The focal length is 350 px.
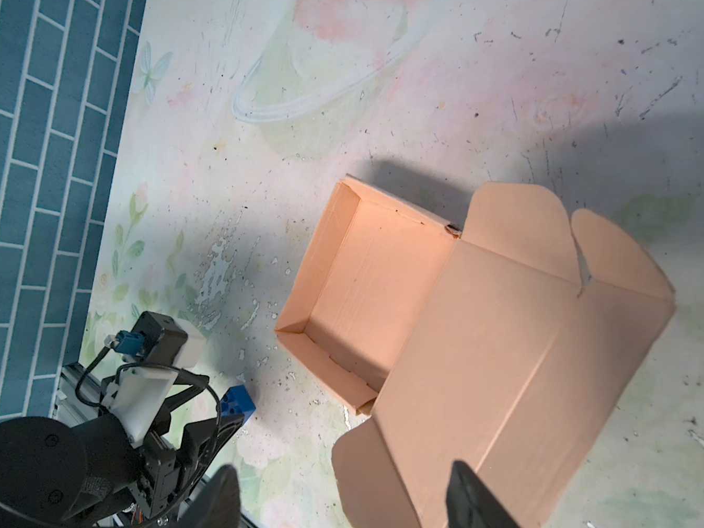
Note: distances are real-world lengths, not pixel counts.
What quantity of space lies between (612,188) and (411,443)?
20.5 centimetres

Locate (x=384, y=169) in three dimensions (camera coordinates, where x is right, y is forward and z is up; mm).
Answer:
(30, 337, 81)

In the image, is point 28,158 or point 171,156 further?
point 28,158

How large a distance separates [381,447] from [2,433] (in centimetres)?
21.5

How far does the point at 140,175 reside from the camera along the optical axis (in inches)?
22.73

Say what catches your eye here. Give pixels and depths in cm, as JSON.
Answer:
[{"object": "paper box", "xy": [368, 287], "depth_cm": 32.7}]

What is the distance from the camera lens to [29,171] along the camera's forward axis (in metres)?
0.570

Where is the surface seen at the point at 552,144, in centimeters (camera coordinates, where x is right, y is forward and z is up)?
(14.5, 26.7, 8.0)

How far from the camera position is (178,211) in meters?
0.506

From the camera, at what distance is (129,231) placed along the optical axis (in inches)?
22.53

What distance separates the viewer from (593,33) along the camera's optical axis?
0.865 feet

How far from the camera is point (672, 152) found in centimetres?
23.1

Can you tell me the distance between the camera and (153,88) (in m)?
0.586

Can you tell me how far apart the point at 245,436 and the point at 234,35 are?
0.483 m

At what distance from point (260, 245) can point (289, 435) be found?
0.196 meters

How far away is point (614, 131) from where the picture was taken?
24.9 cm

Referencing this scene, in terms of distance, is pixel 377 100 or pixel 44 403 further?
pixel 44 403

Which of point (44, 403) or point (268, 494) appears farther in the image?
point (44, 403)
